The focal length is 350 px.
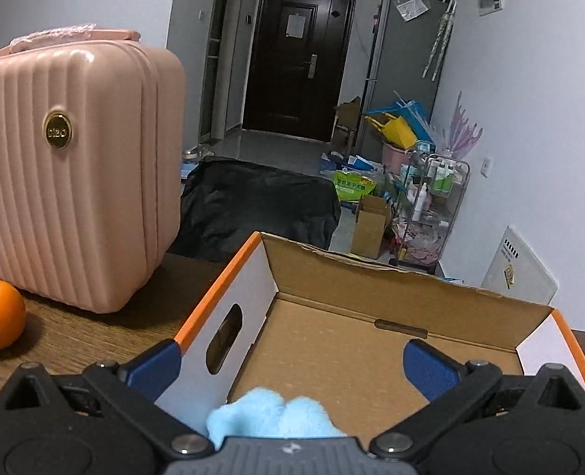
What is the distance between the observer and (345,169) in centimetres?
259.9

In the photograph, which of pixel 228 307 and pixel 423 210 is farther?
pixel 423 210

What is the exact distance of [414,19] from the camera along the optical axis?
2.176 metres

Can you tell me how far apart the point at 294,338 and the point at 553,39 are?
1.430 m

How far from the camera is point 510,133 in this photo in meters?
1.263

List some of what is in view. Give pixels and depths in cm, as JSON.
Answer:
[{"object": "cardboard box", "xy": [389, 300], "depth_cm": 33.1}, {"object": "pink ribbed case", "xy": [52, 169], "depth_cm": 20.9}]

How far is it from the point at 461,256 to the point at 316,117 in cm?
324.3

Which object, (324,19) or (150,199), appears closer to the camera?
(150,199)

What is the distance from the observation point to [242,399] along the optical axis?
0.699 feet

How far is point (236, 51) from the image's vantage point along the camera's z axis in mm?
3506

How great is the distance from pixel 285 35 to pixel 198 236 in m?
3.801

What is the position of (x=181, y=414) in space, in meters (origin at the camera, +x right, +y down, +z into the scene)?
(-0.066, 0.103, 0.179)

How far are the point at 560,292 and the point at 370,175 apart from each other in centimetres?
182.7

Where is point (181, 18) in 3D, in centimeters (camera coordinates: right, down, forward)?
(-82.0, -164.7, 214.9)

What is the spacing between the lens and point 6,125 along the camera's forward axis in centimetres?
19.3

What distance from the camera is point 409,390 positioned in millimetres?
271

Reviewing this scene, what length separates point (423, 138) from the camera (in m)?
2.092

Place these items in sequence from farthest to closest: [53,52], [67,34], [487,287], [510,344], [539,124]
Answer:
[487,287], [539,124], [510,344], [67,34], [53,52]
